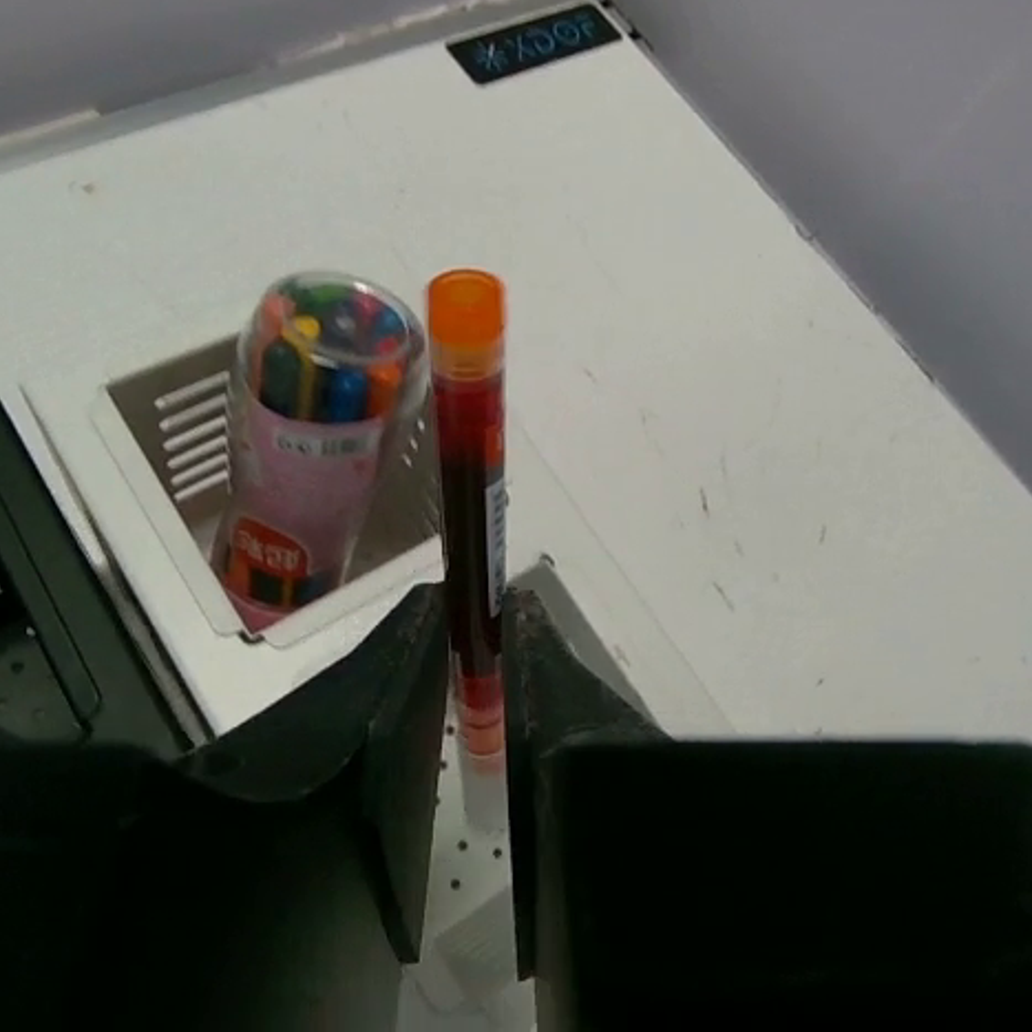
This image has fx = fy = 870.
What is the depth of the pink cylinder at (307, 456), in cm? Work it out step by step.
Actual span ≈ 4.3 cm
Edge pixels: (227, 417), (378, 490)
Apparent span = √((378 - 227)² + (490 - 417)²) = 168 px
Distance from the camera = focal length × actual span / apparent span = 870 × 4.3 / 168 = 22.3 cm
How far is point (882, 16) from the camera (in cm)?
44.2
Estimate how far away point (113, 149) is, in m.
0.395
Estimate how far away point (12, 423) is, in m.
0.206
